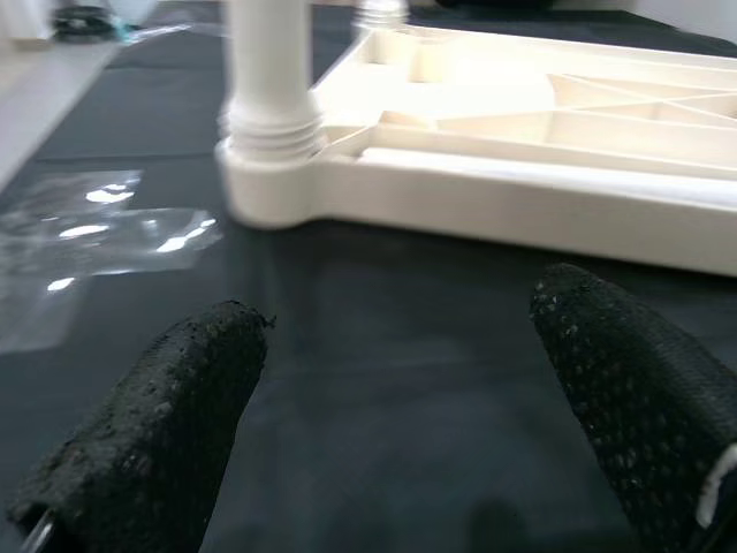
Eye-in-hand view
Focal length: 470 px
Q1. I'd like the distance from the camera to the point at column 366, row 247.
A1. about 0.248 m

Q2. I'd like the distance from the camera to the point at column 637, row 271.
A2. about 0.238 m

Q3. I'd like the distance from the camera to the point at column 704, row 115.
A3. about 0.314 m

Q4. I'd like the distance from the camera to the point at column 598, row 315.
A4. about 0.078 m

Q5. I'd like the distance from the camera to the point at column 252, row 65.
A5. about 0.202 m

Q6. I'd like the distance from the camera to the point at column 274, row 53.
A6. about 0.200 m

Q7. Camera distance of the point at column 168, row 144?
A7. about 0.338 m

